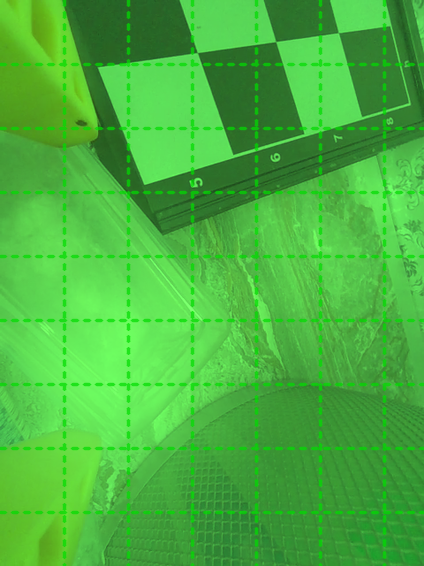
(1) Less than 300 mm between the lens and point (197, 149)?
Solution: Yep
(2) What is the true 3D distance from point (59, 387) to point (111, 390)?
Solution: 22 mm
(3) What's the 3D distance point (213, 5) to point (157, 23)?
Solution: 27 mm
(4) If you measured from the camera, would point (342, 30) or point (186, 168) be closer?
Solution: Point (186, 168)
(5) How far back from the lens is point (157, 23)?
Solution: 123 mm
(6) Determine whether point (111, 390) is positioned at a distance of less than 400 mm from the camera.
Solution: Yep
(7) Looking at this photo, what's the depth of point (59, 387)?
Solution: 146 mm
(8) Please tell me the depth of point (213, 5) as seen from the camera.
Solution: 133 mm
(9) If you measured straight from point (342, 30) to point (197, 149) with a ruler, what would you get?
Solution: 103 mm
